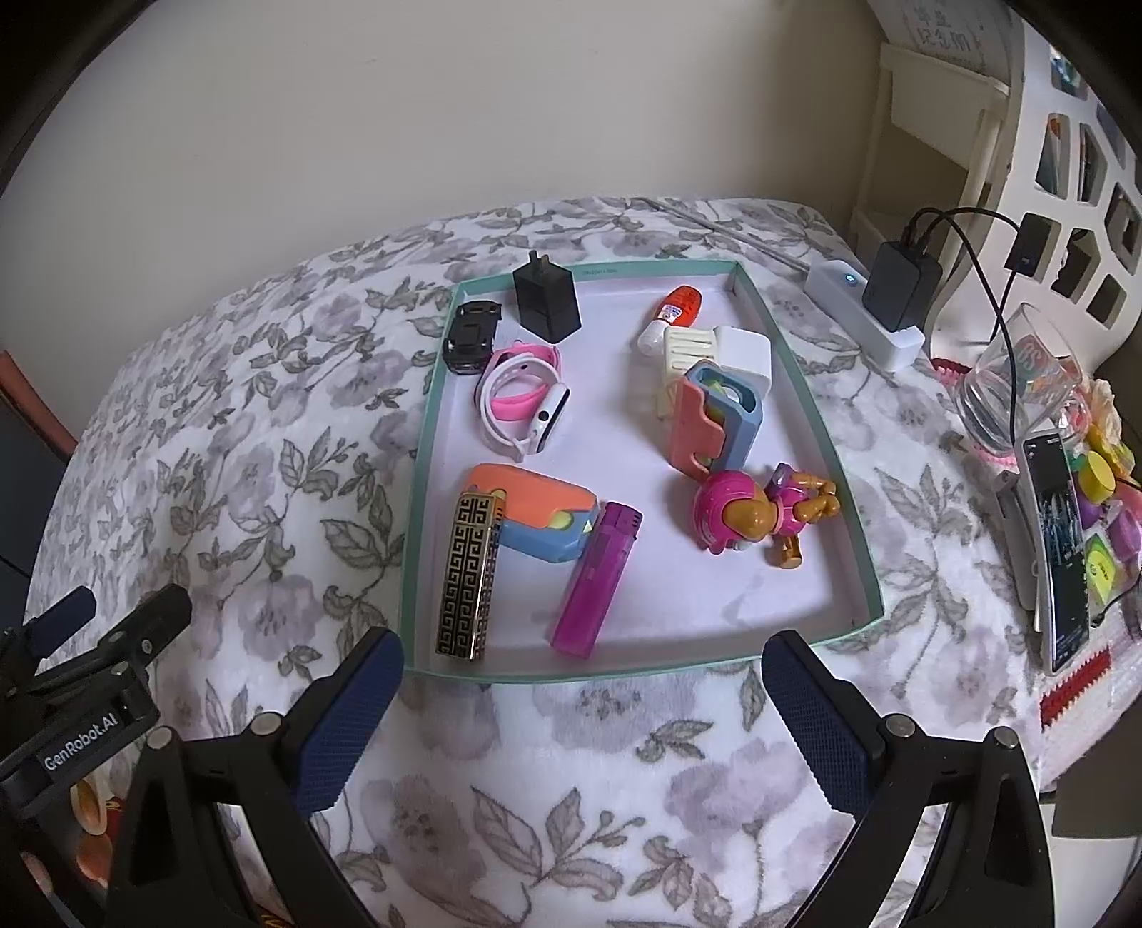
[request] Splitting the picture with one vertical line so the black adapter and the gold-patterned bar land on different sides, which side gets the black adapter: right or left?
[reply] right
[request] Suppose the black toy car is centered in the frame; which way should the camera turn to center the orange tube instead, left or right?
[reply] right
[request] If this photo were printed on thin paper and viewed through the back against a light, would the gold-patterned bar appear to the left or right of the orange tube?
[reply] right
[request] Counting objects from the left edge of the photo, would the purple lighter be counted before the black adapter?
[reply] yes
